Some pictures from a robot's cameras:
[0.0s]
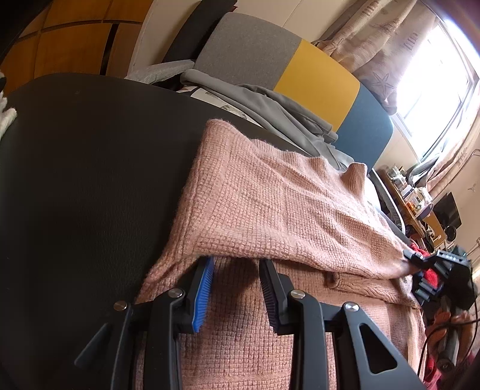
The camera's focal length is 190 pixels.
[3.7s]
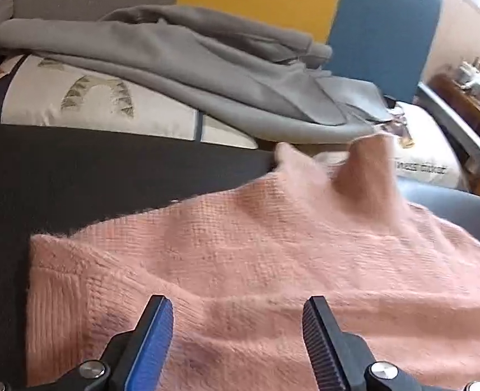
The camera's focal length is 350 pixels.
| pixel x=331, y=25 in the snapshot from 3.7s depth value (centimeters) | 75.1 |
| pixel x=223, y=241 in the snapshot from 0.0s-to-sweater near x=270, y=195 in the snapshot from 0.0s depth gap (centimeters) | 5.9 |
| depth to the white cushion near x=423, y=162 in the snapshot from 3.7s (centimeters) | 72.3 |
